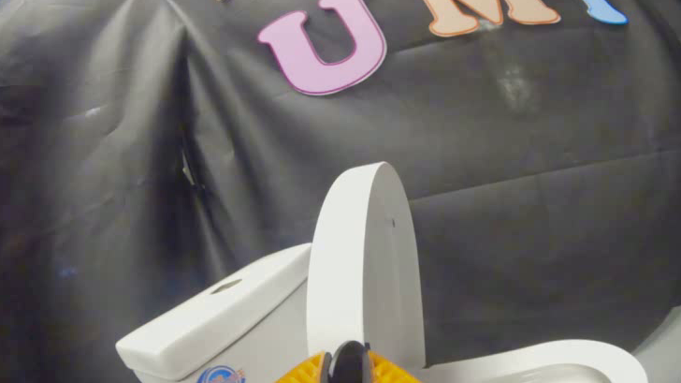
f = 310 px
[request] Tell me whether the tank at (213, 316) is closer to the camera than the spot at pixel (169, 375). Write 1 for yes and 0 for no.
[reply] 0
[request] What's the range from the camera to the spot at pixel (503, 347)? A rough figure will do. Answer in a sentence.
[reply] Looking through the camera, the spot at pixel (503, 347) is about 64 cm away.
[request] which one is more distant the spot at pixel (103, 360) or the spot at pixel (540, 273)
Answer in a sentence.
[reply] Of the spot at pixel (103, 360) and the spot at pixel (540, 273), the one farther from the camera is the spot at pixel (540, 273).
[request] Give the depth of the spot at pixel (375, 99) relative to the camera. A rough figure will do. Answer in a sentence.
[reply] Along the camera's viewing axis, the spot at pixel (375, 99) is 70 cm out.
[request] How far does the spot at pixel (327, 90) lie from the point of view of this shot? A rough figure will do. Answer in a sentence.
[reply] Judging by eye, the spot at pixel (327, 90) is 74 cm from the camera.
